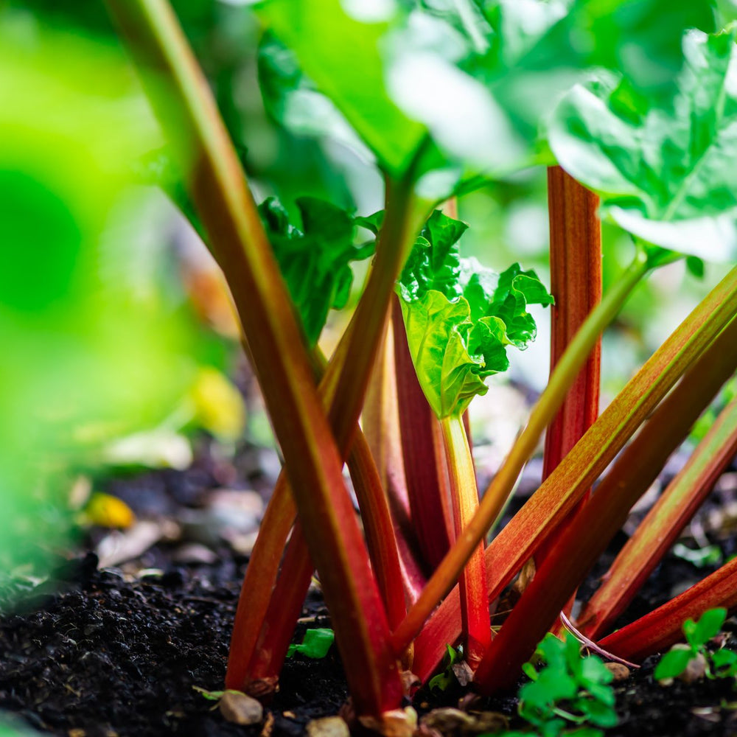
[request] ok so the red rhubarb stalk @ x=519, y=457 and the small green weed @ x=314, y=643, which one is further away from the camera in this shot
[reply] small green weed
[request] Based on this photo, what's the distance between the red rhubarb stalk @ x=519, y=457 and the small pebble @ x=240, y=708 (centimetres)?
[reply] 16.6
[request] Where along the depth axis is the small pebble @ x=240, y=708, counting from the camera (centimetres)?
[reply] 49.0
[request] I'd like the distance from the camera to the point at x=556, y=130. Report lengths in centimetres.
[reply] 43.3
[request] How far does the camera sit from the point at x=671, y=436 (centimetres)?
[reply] 47.6
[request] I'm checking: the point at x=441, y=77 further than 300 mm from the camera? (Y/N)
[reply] Y
